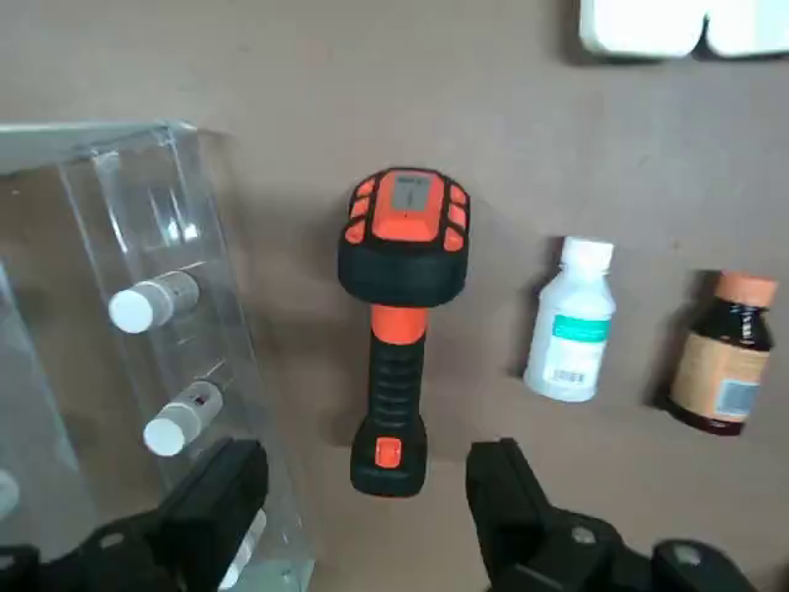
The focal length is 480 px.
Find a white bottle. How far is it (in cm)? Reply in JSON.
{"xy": [573, 327], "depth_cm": 28.5}
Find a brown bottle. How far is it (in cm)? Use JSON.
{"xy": [725, 363], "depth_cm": 28.6}
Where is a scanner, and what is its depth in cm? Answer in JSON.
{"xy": [402, 236], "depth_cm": 24.1}
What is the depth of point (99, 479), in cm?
37.9
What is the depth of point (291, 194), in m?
0.316
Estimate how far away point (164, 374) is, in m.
0.354
